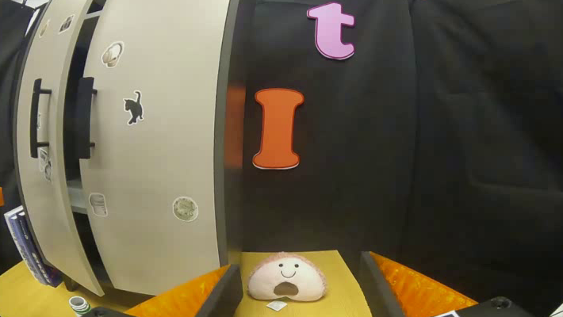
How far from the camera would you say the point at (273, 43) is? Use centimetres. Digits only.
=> 82.0
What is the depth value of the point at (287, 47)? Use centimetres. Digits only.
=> 82.6
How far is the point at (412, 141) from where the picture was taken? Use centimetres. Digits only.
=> 91.2
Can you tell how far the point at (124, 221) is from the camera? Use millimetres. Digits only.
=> 371
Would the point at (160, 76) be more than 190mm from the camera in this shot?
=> yep
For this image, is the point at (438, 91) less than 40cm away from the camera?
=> nope
